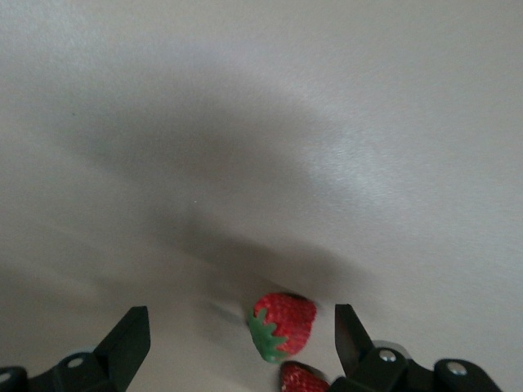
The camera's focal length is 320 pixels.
> Where is the red strawberry at column 298, row 377 vertically relative to where my hand is pointing, in the wrist camera image?
A) up by 38 mm B) down by 38 mm
B
> So is the red strawberry at column 298, row 377 left of the fingers, or right of them?
A) left B) right
B
